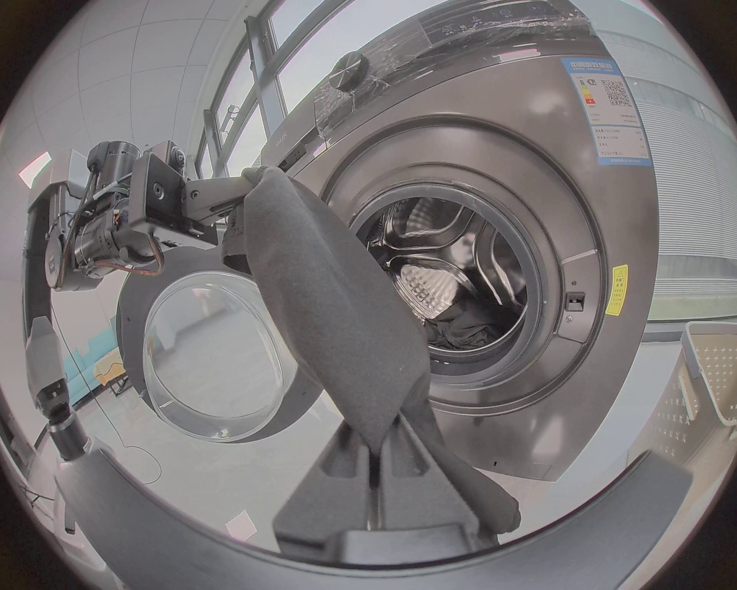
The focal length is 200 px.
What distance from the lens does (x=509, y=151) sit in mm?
140

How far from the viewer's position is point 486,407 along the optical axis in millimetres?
279

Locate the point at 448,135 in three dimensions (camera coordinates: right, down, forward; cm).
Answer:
(8.4, -16.7, 16.7)

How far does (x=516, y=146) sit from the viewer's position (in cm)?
13.4

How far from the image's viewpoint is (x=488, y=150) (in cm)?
15.3

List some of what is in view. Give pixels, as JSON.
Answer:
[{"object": "garment", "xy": [329, 308]}]

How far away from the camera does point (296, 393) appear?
0.377 meters

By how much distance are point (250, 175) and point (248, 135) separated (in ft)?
7.274

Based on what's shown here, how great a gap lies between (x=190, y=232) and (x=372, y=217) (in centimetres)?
22.1

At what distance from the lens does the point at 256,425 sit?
0.909ft

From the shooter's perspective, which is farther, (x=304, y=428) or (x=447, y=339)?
(x=304, y=428)

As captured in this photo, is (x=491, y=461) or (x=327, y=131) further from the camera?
(x=491, y=461)

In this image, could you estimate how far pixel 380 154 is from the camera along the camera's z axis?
8.77 inches

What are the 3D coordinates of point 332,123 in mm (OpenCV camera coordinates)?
(-51, -237, 224)

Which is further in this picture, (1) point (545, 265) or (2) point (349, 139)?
(2) point (349, 139)

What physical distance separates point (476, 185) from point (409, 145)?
91 millimetres

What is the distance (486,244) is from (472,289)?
0.125 metres

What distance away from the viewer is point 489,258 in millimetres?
433
